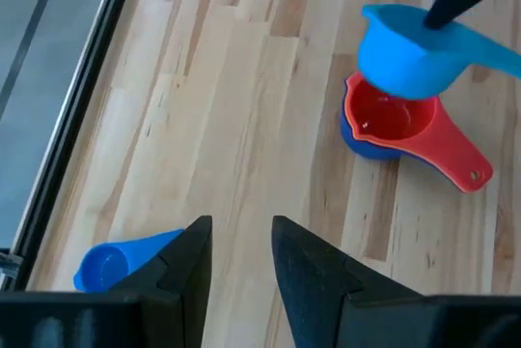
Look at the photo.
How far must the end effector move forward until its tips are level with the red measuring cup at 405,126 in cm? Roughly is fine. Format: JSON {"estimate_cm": 21}
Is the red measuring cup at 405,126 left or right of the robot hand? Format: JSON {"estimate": "right"}
